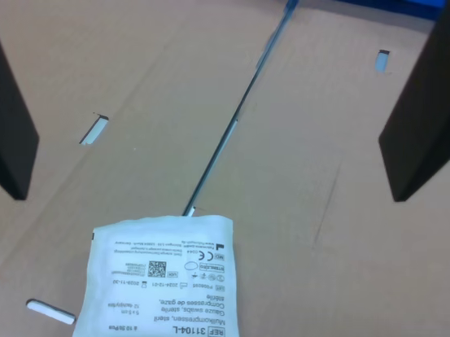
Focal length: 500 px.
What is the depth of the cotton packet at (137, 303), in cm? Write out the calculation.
Real size ≈ 6.9 cm
Edge pixels: (83, 303), (236, 303)
Apparent size = 236 - 83 = 153 px
Depth = focal length × real size / apparent size = 500 × 6.9 / 153 = 22.5 cm
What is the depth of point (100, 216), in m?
0.289
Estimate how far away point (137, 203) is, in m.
0.296
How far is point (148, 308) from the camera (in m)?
0.223
